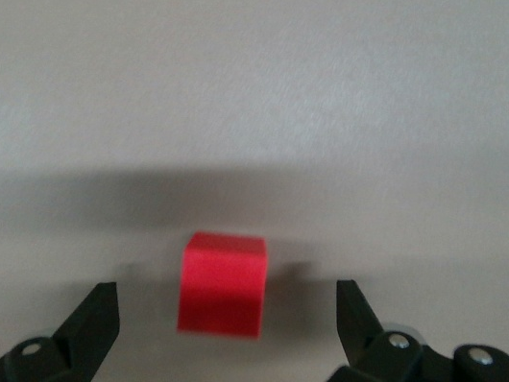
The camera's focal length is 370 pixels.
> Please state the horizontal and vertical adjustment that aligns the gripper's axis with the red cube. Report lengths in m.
Left: 0.001 m, up: 0.007 m.
